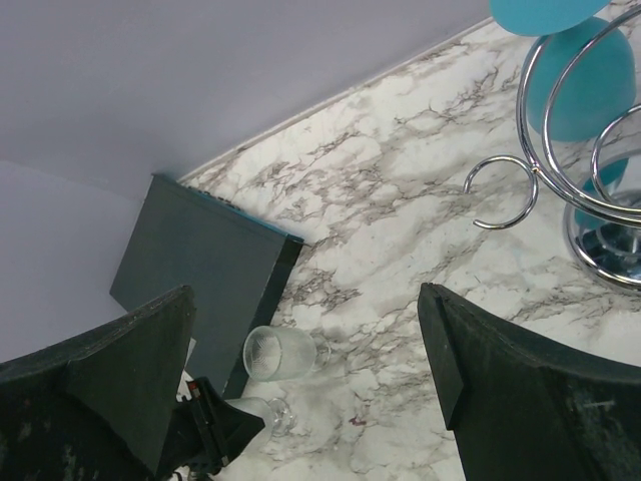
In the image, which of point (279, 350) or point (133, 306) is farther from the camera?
point (133, 306)

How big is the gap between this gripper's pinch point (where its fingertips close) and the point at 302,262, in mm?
482

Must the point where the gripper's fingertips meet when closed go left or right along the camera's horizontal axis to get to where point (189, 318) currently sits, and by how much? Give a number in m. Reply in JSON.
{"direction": "left", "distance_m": 0.044}

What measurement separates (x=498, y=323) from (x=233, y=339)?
0.569 metres

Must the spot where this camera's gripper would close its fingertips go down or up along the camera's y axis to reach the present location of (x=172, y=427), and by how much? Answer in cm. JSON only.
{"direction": "down", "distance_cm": 17.3}

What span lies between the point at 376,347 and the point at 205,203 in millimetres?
417

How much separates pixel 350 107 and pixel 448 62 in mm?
164

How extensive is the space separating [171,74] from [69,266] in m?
0.483

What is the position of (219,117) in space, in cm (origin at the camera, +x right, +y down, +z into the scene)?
(-18.9, -22.8, 71.1)

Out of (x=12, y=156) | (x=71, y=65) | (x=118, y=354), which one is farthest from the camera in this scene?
(x=12, y=156)

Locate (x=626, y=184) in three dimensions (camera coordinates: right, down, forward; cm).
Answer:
(30.1, -5.8, 38.5)

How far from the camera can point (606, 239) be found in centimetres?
38.7

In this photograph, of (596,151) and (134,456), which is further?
(596,151)

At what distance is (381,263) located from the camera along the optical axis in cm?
55.0

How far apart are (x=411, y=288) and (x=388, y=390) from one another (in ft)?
0.443

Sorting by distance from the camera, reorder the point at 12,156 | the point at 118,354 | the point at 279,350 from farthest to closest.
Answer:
the point at 12,156
the point at 279,350
the point at 118,354

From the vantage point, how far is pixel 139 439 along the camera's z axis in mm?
104

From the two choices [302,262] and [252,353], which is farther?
[302,262]

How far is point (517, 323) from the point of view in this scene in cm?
43.5

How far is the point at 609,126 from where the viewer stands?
0.303m

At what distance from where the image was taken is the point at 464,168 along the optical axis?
0.507m

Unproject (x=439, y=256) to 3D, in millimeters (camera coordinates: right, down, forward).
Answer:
(148, 16, 503)

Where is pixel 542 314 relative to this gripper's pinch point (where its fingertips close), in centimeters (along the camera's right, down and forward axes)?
(24.3, 5.7, 27.4)

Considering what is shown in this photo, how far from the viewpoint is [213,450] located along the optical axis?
422 millimetres

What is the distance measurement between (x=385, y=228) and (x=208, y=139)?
423mm

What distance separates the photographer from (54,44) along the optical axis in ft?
1.734

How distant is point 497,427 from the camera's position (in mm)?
86
